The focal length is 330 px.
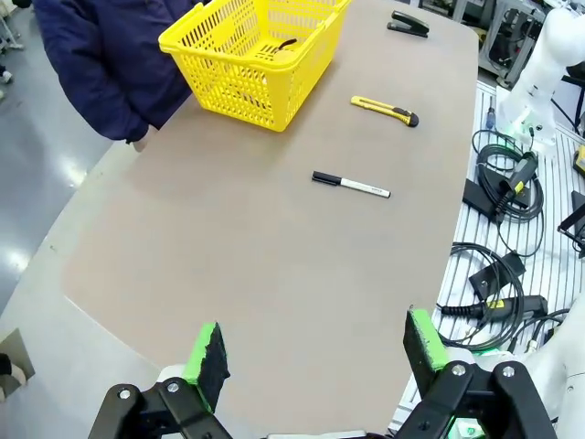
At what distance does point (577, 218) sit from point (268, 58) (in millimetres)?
794

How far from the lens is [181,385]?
0.097 m

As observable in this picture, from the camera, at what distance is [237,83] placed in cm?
50.6

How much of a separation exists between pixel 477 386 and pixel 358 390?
0.377 m

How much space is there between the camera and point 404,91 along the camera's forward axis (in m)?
0.673

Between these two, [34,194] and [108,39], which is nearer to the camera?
[108,39]

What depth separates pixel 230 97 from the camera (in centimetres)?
55.6

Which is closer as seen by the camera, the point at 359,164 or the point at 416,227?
the point at 416,227

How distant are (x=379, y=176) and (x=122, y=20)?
61.7 cm

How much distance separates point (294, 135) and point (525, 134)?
706 mm

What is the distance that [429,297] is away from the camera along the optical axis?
0.472 meters

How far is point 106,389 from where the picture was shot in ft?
3.804

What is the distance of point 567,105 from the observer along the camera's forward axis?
4.594 ft

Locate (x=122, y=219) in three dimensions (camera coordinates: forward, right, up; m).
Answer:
(0.537, -0.299, 0.006)

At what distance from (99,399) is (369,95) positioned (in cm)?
152.6

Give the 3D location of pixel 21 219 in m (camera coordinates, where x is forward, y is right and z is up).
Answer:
(1.556, -1.650, 0.019)

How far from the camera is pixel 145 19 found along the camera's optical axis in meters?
0.572

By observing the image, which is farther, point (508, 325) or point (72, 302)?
point (508, 325)

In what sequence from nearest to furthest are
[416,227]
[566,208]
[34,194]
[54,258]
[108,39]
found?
[416,227] → [108,39] → [566,208] → [54,258] → [34,194]

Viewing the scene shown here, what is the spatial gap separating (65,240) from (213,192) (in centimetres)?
142.4

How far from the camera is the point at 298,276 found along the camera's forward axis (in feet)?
1.613

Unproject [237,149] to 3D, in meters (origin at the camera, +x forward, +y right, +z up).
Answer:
(0.599, -0.099, 0.136)

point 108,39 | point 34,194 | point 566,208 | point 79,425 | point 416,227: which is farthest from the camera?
point 34,194
